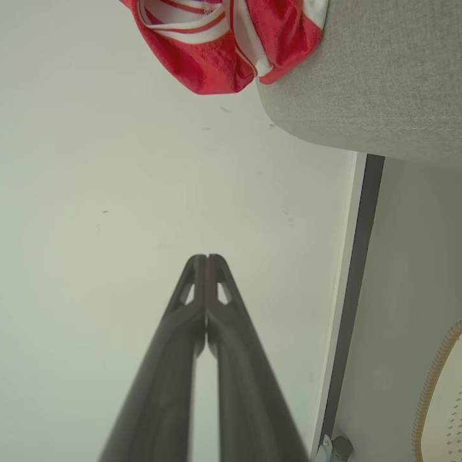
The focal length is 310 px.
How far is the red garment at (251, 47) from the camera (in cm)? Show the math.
True size ≈ 12.3 cm
Edges: (150, 47), (315, 47)
Size in pixels = 315 - 150 = 165 px
Depth = focal length × true size / size in pixels = 310 × 12.3 / 165 = 23.1 cm
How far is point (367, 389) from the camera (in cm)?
80.6
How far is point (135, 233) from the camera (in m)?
0.652
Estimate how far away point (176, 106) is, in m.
0.559
